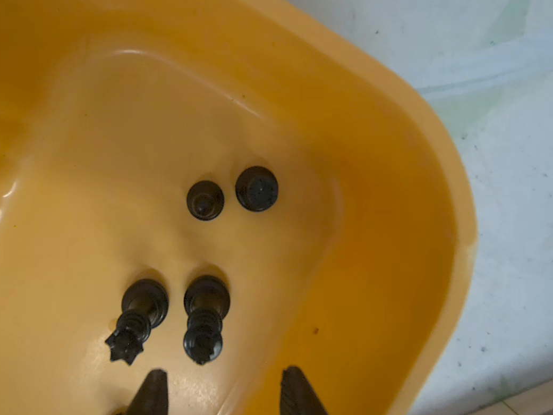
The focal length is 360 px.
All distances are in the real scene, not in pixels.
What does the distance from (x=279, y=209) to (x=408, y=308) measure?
0.062 metres

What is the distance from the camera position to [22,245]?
14.3 cm

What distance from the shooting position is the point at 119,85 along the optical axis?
0.141 meters

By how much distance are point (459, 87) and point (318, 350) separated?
0.119 metres

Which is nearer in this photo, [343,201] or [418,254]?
[418,254]

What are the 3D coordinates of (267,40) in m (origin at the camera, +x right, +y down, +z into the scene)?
(-0.003, -0.044, 0.100)

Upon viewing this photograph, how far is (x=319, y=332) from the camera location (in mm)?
147

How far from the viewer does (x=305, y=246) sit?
0.519 feet

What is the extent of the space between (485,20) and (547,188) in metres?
0.073

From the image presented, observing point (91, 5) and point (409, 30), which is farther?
point (409, 30)

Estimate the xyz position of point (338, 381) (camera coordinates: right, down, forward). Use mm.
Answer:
(19, 53, 125)

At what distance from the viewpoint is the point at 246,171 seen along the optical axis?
0.485ft

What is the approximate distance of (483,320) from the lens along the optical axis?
176mm

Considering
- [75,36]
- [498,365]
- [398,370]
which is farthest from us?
[498,365]

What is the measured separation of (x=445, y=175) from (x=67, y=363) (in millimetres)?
163

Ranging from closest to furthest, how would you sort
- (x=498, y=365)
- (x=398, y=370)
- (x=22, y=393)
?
1. (x=398, y=370)
2. (x=22, y=393)
3. (x=498, y=365)

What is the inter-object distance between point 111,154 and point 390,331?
121 millimetres

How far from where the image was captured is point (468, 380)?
0.586 feet

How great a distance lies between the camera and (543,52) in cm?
16.6

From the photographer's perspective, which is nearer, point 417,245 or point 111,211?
point 417,245

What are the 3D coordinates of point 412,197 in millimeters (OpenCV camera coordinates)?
(40, -3, 115)

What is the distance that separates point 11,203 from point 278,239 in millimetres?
116

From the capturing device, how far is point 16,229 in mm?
142
